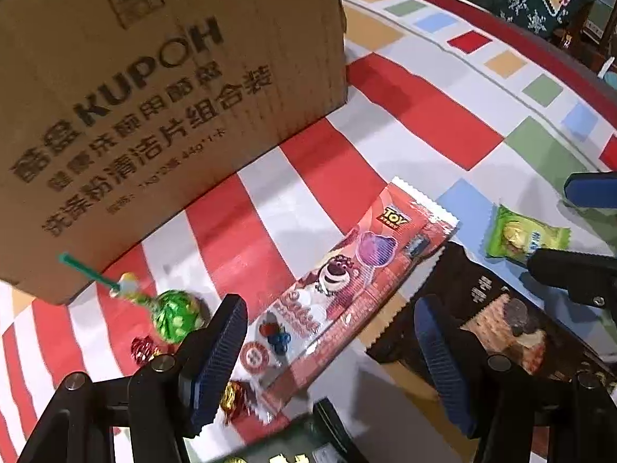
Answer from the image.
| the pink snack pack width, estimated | 0.033 metres |
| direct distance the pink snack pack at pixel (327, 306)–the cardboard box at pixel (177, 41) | 0.121 metres |
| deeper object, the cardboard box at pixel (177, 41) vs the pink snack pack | the pink snack pack |
